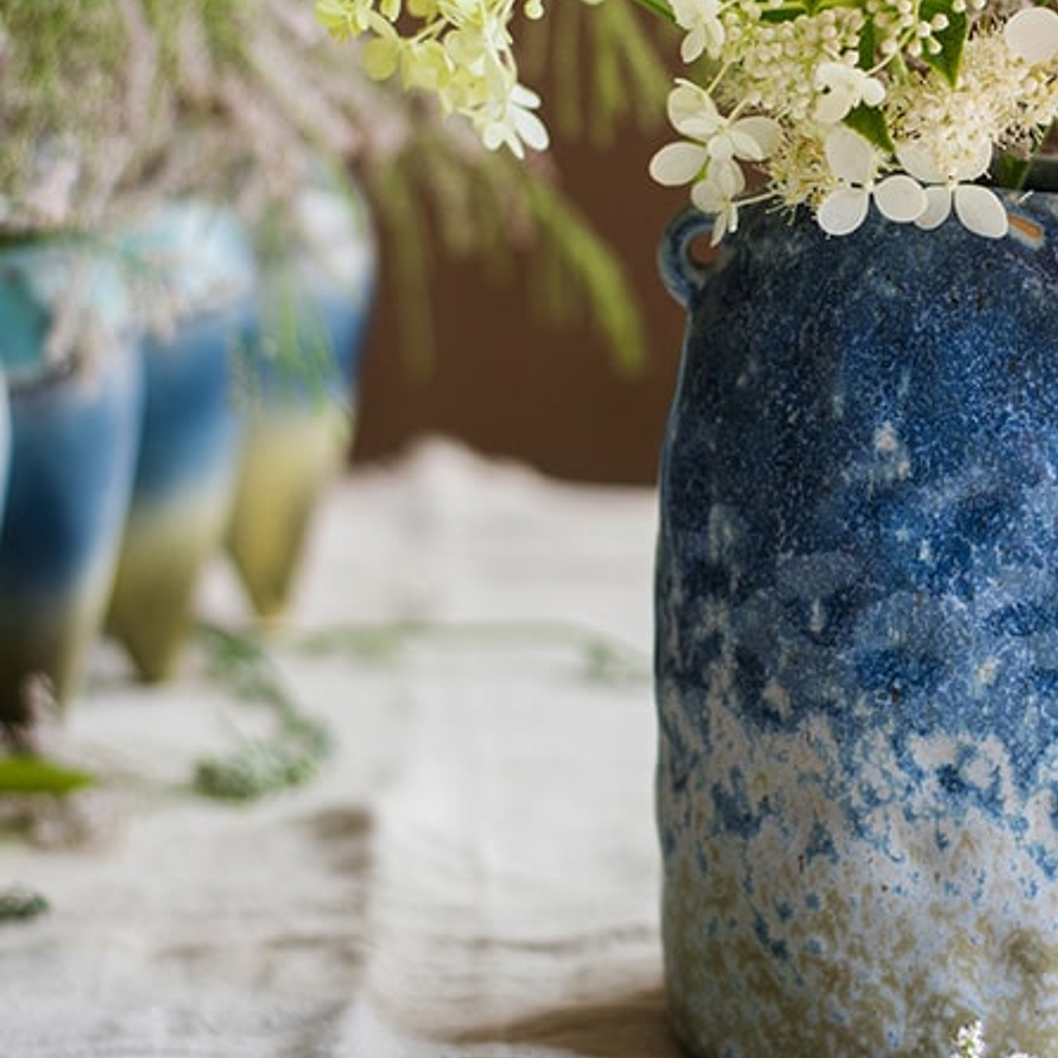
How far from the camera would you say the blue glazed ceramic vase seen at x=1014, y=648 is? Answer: 70.8 centimetres.
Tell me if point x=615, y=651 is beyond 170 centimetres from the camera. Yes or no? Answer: No.
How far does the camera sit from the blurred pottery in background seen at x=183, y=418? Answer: 107.9 centimetres.
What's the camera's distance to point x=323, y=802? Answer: 96.8 centimetres.
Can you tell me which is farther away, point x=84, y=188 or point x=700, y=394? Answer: Point x=84, y=188.
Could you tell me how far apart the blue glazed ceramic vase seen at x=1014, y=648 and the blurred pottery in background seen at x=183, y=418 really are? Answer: 44.2 centimetres.
